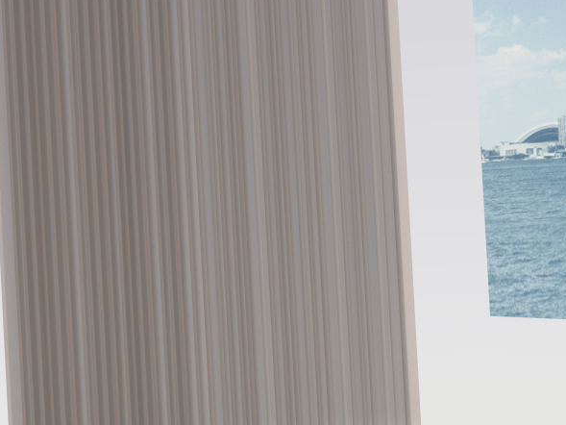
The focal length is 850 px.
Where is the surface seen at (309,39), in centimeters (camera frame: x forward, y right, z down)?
(230, 7, -47)

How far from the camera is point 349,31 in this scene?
2307 mm

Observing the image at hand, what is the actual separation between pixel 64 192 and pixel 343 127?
2.56 feet

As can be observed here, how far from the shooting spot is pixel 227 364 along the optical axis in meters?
2.37

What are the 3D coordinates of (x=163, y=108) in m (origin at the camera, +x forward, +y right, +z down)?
(2.35, -0.32, -0.29)

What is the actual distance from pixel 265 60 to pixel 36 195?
73 centimetres

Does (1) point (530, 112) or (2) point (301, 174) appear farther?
(1) point (530, 112)

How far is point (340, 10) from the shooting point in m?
2.32

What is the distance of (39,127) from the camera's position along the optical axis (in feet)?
7.79

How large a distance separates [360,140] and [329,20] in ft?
1.12

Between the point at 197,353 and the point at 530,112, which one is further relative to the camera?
the point at 530,112

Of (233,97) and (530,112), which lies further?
(530,112)

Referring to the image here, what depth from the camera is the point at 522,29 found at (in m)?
31.4

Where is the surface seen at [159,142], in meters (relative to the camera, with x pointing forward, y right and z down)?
(2.36, -0.34, -0.19)

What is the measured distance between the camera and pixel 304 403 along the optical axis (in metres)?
2.36

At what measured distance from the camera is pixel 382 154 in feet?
7.53

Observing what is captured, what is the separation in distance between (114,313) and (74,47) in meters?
0.74

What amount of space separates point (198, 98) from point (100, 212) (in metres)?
0.41

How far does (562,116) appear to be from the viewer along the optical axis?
30803mm

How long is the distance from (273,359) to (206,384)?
8.0 inches

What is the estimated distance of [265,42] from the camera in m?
2.33
